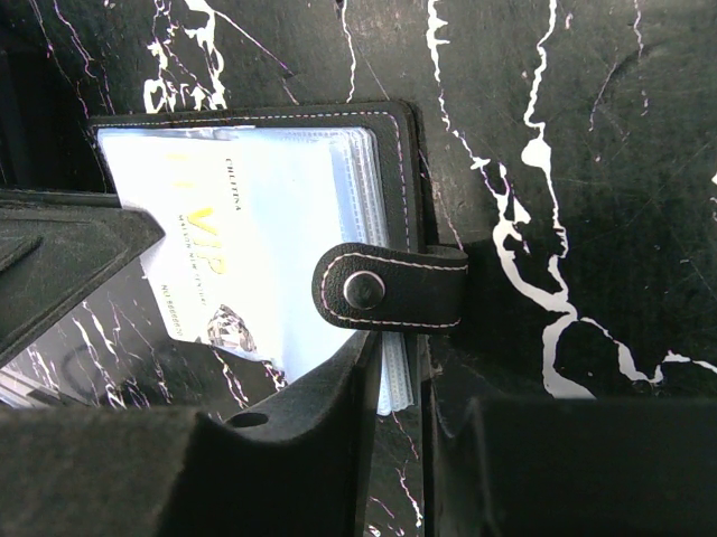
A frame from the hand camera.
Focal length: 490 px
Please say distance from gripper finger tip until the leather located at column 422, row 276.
approx 0.034 m
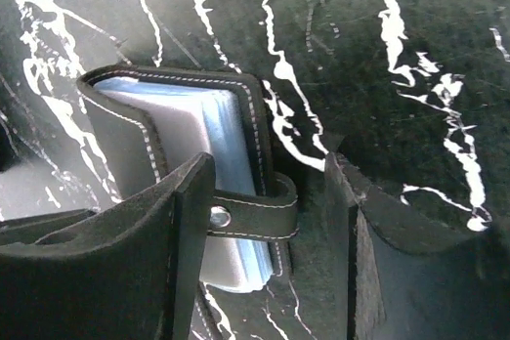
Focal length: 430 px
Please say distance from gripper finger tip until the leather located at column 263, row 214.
approx 0.018 m
